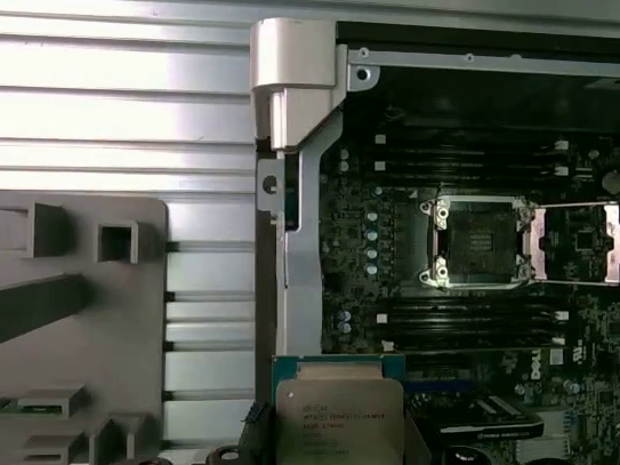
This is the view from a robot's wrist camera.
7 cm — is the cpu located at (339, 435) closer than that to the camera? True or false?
False
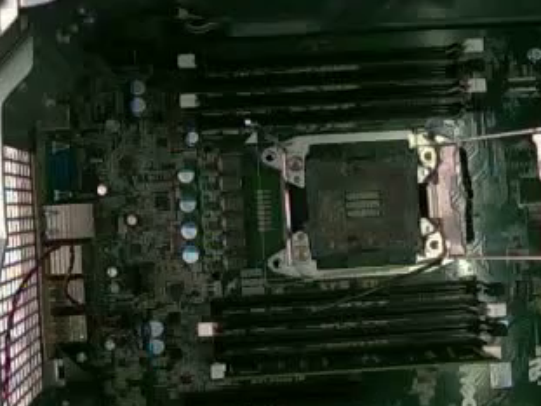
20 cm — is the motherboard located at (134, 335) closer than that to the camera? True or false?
False
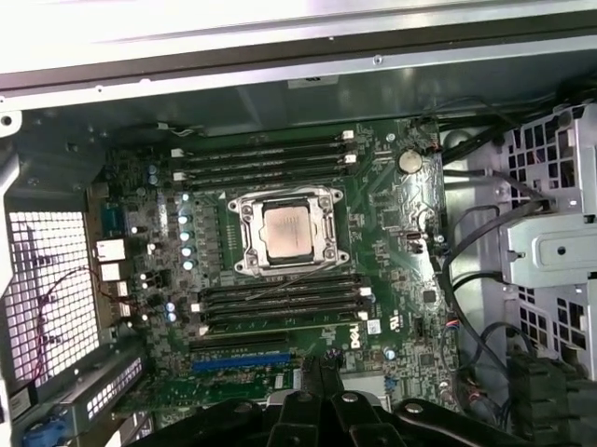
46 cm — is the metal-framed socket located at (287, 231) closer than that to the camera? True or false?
True
